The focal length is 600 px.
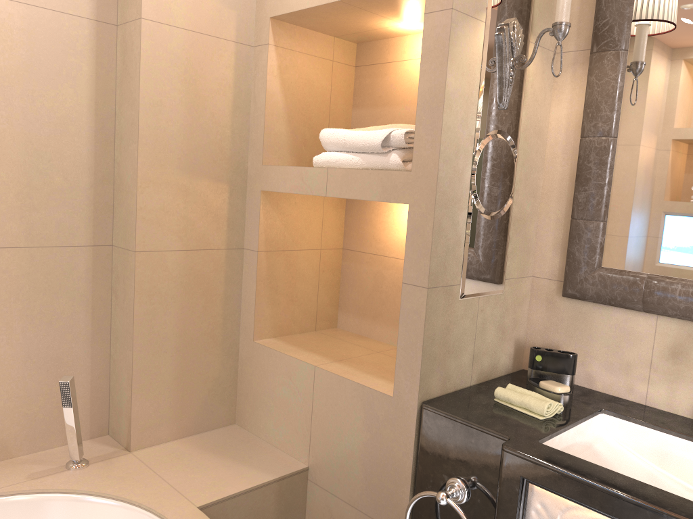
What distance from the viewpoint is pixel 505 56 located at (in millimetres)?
1490

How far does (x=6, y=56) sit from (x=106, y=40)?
0.90ft

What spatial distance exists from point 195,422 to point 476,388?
35.9 inches

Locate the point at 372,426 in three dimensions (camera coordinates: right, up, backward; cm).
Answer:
(7, -44, -157)

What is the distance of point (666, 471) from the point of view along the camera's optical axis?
139cm

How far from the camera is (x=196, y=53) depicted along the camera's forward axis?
68.9 inches

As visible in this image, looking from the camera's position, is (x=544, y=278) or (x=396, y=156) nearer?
(x=396, y=156)

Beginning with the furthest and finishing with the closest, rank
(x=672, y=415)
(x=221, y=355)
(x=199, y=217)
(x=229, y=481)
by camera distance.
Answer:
(x=221, y=355)
(x=199, y=217)
(x=229, y=481)
(x=672, y=415)

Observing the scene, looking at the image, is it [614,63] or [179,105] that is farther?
[179,105]

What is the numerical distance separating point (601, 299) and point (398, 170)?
0.64m

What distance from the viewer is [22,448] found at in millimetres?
1710

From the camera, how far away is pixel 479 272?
156 centimetres

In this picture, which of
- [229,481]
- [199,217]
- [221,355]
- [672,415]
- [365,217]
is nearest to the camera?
[672,415]

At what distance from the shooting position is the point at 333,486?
1.69 m

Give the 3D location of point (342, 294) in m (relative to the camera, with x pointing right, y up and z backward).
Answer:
(-0.02, -0.13, -2.18)

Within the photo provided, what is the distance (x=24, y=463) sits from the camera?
5.48 feet

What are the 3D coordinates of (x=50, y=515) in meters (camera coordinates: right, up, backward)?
(-0.76, -0.66, -1.54)

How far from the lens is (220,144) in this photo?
1.85 m

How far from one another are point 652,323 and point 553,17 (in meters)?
0.87

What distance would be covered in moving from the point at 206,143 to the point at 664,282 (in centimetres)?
132

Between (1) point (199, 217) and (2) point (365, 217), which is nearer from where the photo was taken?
(1) point (199, 217)

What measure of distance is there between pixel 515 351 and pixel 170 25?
1361 millimetres

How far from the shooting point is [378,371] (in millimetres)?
1721
